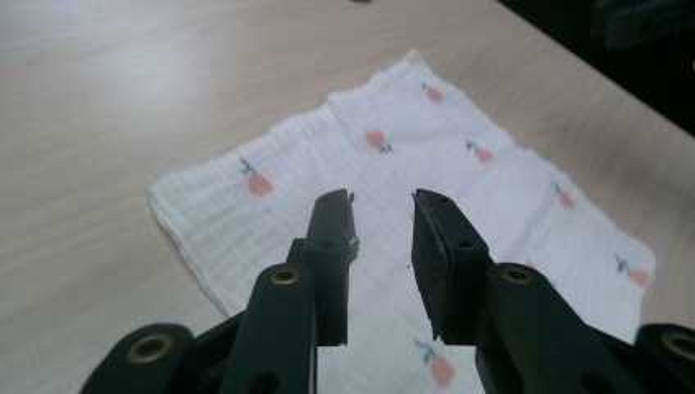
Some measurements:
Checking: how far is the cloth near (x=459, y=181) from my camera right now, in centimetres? About 27.5 cm
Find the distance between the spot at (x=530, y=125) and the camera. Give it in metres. About 0.353 m
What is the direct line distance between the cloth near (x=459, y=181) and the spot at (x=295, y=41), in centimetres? About 19.1 cm
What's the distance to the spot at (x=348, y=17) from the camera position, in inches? About 14.8 in
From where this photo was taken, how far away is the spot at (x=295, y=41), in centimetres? About 32.2 cm
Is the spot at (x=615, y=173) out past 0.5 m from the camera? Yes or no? No
